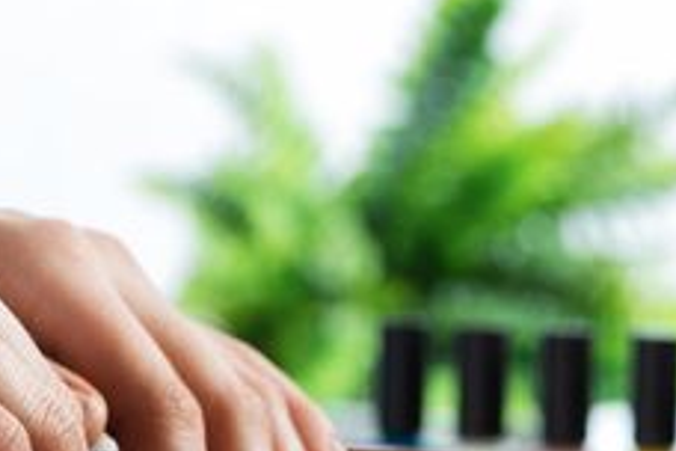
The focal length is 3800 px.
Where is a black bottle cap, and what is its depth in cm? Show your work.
Location: (401, 381)
Opposite edges: (395, 440), (407, 321)
Size in the image = √((407 − 395)² + (440 − 321)²) = 120 px
Actual size ≈ 4.3 cm
Depth = focal length × actual size / size in the image = 3800 × 4.3 / 120 = 136.2 cm
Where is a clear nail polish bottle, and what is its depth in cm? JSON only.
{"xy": [570, 434], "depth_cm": 133.0}
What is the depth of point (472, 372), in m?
1.35
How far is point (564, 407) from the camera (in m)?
1.33
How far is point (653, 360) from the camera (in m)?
1.32
